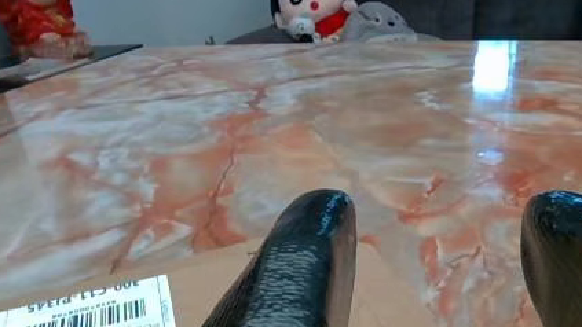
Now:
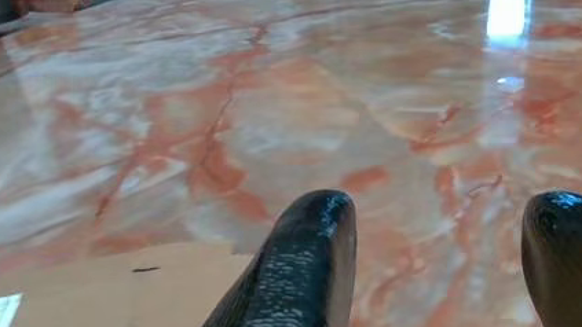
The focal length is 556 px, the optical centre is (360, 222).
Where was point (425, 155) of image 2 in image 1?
[412, 226]
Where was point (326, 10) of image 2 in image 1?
[321, 74]
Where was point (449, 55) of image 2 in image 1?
[434, 125]
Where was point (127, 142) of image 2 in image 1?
[135, 204]
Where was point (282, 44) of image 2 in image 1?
[280, 108]
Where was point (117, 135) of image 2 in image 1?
[125, 197]
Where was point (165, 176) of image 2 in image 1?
[172, 240]
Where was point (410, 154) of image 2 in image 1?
[398, 224]
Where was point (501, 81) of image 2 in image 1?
[482, 154]
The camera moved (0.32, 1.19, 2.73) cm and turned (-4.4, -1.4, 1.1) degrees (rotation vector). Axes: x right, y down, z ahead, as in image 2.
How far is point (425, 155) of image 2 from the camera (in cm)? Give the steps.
In image 1: (412, 226)
Lens distortion: small
Without the rotation = (412, 226) rotated by (4.4, 1.4, -1.1) degrees = (426, 182)
Parallax in y = 182 - 155 = 27 px
Pixels from centre = 182 - 222 = -40 px
Depth = (focal length × move down - pixels from centre × move ahead) / parallax = (556 × 1.19 - (-40) × 2.73) / 27 = (661.64 - (-109.2)) / 27 = 770.84 / 27 = 28.5 cm
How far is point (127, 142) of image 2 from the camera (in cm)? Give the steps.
In image 1: (135, 204)
Lens distortion: small
Without the rotation = (135, 204) rotated by (4.4, 1.4, -1.1) degrees = (149, 166)
Parallax in y = 166 - 142 = 24 px
Pixels from centre = 166 - 222 = -56 px
Depth = (focal length × move down - pixels from centre × move ahead) / parallax = (556 × 1.19 - (-56) × 2.73) / 24 = (661.64 - (-152.88)) / 24 = 814.52 / 24 = 33.9 cm
